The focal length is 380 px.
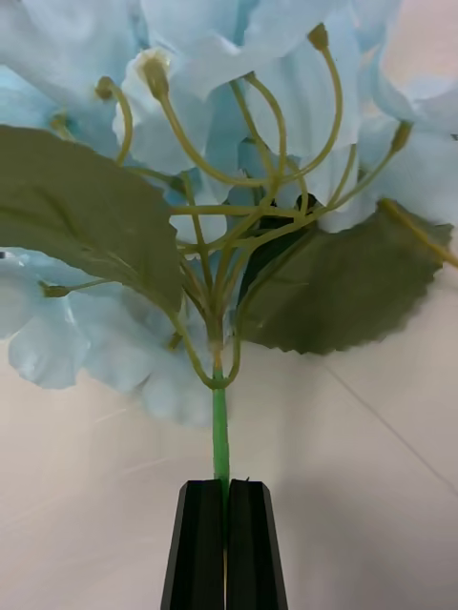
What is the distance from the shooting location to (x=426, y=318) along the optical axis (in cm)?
13.1

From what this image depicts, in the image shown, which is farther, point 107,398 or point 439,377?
point 107,398

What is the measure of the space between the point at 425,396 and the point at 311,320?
0.147 feet

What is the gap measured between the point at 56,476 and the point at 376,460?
0.121 m

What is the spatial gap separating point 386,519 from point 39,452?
133 millimetres

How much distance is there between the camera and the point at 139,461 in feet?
0.465

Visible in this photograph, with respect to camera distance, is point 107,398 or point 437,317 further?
point 107,398

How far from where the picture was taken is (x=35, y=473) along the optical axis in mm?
150

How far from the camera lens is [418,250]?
0.131 metres

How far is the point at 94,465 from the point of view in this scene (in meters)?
0.145

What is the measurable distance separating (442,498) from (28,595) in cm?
15.0

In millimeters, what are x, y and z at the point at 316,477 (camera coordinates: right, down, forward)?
(30, 58, 125)

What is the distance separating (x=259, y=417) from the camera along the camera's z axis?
0.135m

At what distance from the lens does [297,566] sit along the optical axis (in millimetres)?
119

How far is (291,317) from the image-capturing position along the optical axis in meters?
0.136

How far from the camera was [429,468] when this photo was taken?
0.388 ft

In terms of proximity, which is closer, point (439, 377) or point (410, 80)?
point (439, 377)

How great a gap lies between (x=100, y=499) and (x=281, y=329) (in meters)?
0.094

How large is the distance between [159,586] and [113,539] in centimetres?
2.3

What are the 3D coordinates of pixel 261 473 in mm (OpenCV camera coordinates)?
(12, 59, 130)

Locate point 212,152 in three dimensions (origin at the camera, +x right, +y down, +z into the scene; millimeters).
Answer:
(-4, -44, 106)
